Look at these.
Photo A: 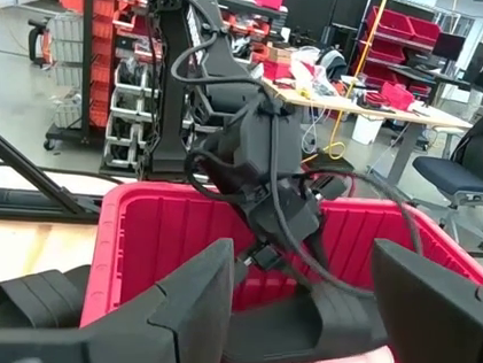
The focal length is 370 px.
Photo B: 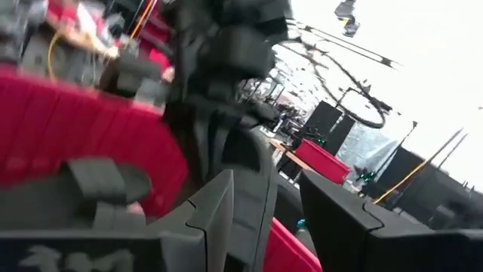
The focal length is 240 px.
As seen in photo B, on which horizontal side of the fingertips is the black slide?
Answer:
left
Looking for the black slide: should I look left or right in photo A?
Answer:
right
